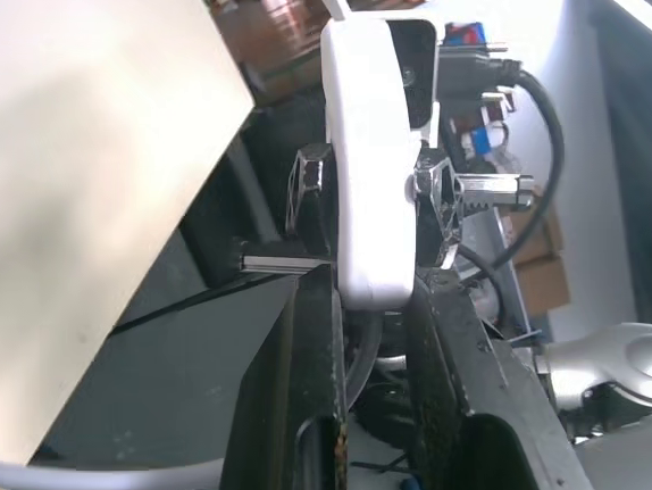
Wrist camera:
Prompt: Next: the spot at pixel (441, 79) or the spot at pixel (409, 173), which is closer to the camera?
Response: the spot at pixel (409, 173)

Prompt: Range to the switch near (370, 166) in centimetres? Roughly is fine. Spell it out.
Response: eight centimetres

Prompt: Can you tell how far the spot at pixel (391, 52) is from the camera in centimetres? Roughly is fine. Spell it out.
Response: nine centimetres

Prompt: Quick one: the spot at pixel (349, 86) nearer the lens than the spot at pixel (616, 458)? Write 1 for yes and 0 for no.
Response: 1

